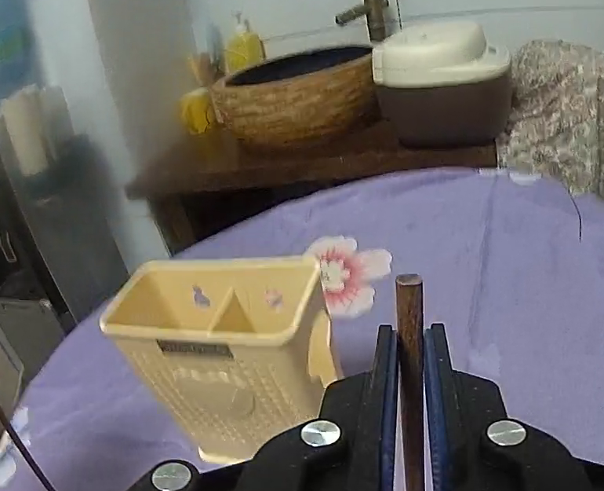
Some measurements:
I need to know which is nearer the camera, the purple table seen at (x=603, y=338) or the surface at (x=318, y=13).
It's the purple table seen at (x=603, y=338).
I'd like the distance from the camera to the surface at (x=183, y=24). Roughly is fine.
I'd estimate 1227 mm.
So is the surface at (x=278, y=160) further from the camera than 400 mm, would you say? Reply YES or NO.
YES.
Estimate the camera's range to the surface at (x=372, y=25). Roughly is fine.
Maybe 1053 mm.
Check if the surface at (x=369, y=116) is closer to camera than the surface at (x=242, y=391). Reply YES or NO.
NO.
I want to know how far the surface at (x=507, y=37) is from the camera. Roughly is fine.
Roughly 1042 mm from the viewpoint.
